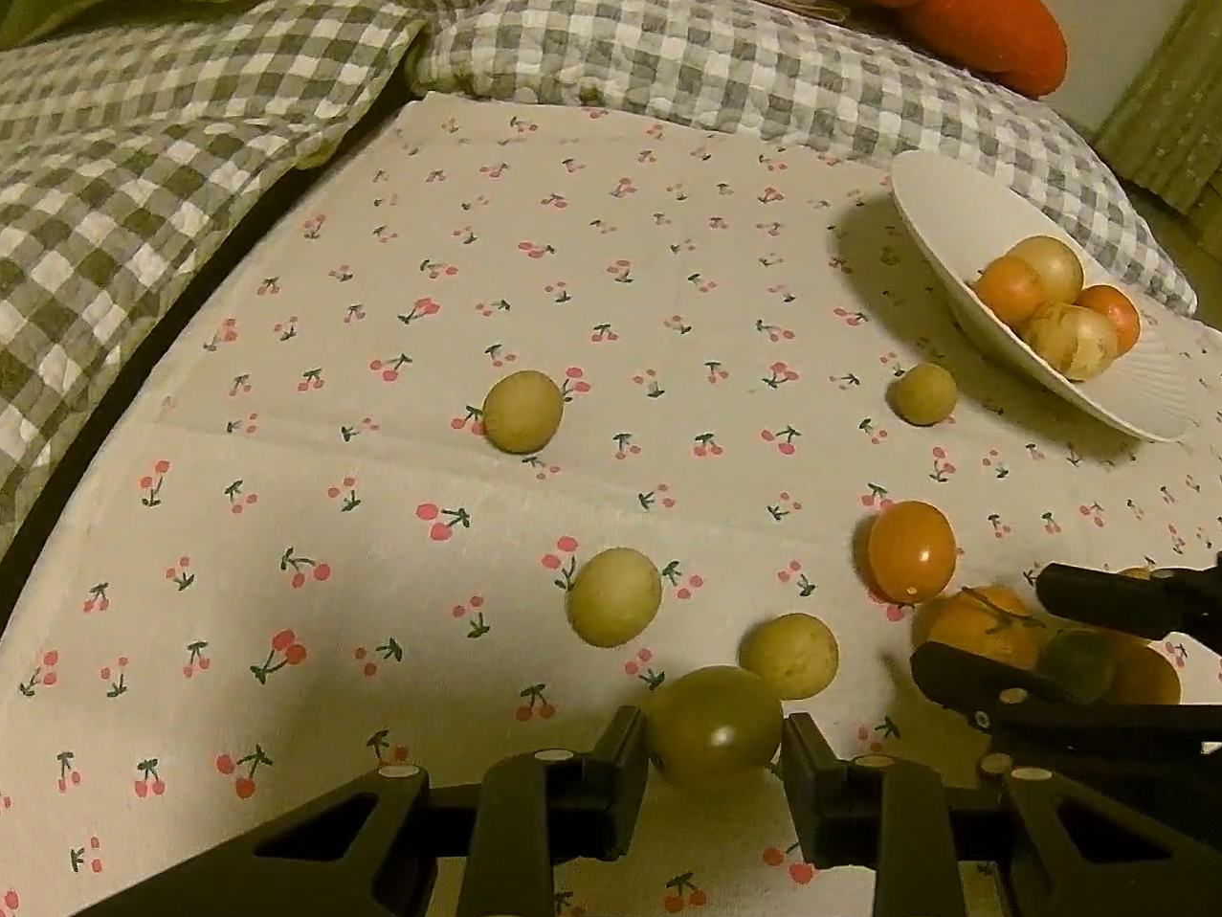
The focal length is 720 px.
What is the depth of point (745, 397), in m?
0.28
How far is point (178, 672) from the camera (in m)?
0.17
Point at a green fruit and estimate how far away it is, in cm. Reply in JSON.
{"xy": [1079, 665], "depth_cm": 19.7}
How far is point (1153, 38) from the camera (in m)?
1.55
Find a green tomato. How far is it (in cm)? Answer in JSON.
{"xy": [716, 727], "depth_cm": 14.6}
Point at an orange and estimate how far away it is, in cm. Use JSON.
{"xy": [979, 627], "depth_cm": 21.3}
